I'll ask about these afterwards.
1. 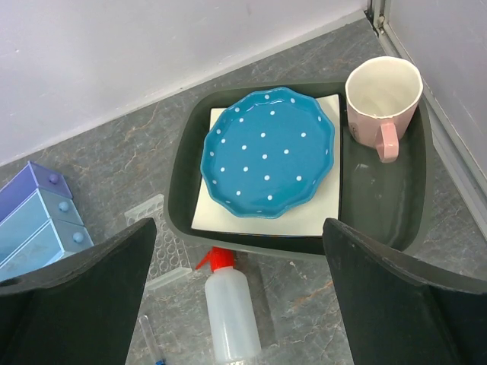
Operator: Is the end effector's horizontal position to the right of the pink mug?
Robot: no
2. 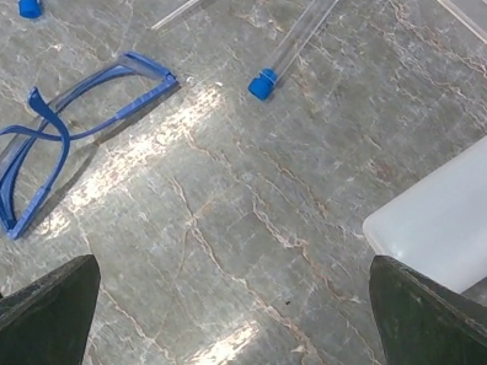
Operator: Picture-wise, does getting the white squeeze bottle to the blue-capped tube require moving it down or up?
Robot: up
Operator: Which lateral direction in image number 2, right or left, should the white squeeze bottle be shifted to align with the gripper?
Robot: left
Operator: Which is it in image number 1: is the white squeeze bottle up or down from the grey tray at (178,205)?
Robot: down
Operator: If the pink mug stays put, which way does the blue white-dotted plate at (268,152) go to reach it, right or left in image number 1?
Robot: right
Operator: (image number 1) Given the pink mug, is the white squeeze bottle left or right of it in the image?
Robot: left
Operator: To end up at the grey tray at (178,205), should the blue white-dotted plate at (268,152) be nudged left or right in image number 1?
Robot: left
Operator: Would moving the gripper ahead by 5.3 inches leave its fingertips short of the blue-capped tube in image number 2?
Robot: yes
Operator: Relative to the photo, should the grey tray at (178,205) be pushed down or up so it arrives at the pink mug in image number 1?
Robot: up
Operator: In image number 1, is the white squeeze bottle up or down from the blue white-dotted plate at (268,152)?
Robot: down
